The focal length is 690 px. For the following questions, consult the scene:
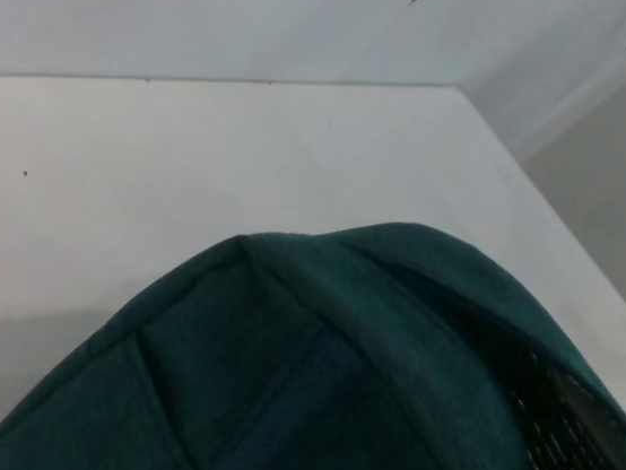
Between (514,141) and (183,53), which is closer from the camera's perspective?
(183,53)

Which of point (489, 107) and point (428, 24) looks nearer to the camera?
point (428, 24)

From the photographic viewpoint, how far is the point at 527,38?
2.754 feet

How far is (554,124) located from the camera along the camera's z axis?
4.526 feet

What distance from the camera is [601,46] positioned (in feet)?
3.47

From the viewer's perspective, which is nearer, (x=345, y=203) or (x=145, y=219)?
(x=145, y=219)

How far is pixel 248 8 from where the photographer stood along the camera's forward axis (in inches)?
18.90

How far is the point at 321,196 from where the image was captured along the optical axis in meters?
0.55

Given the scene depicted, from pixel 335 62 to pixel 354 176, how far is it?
0.362 ft

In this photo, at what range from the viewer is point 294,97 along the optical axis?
2.016 feet

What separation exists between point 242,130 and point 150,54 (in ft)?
0.31

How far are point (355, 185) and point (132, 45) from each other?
226mm

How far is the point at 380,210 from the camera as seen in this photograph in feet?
1.97

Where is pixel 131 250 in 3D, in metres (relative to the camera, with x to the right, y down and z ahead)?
(-0.104, 0.009, 0.395)

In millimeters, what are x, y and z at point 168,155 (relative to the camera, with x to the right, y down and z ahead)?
(-97, -54, 464)

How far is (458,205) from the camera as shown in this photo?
70.3 cm

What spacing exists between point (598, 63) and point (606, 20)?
199 mm

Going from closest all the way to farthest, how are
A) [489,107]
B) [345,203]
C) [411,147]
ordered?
1. [345,203]
2. [411,147]
3. [489,107]

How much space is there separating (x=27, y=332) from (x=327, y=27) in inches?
13.83

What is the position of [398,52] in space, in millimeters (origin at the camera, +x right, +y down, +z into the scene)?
(84, -179, 681)

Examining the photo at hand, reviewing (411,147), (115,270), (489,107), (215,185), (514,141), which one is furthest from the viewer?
(514,141)

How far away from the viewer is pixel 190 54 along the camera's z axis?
495 mm

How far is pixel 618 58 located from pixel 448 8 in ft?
2.15
